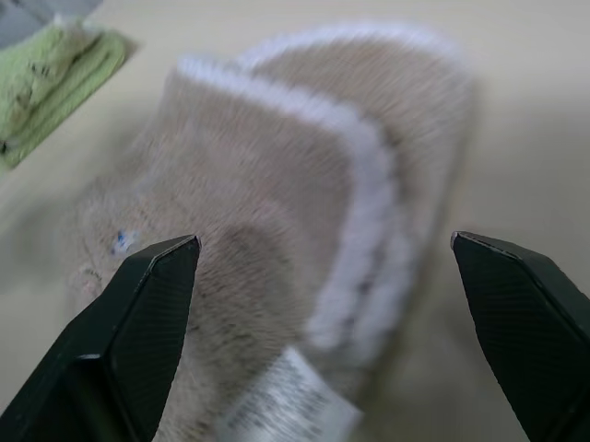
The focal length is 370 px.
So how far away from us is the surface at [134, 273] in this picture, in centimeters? 7.1
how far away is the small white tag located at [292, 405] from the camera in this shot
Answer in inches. 3.3
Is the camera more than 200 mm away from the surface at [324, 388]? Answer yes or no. no
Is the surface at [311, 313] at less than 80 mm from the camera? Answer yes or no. no
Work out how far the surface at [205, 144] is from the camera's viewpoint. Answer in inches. 5.8
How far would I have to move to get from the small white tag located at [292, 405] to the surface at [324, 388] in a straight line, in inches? 0.3
